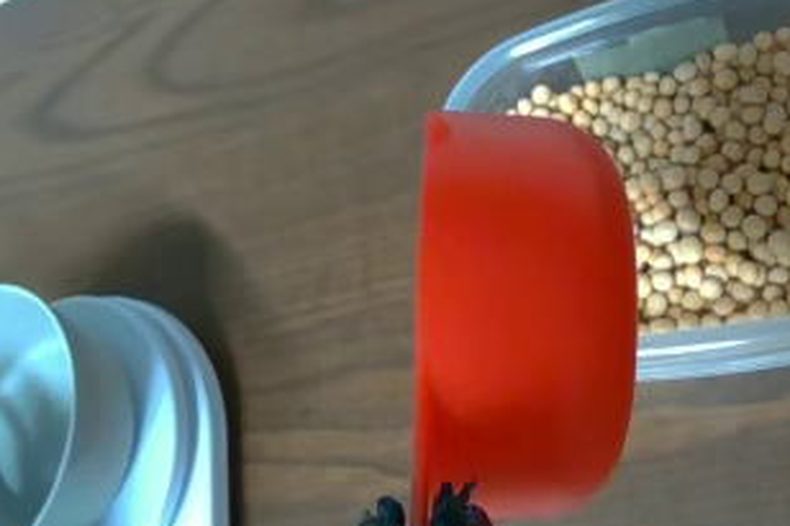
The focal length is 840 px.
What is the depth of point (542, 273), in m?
0.103
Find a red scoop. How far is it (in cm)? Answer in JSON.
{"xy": [529, 314], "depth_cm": 10.2}
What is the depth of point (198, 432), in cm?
35.8
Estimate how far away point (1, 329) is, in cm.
37.0
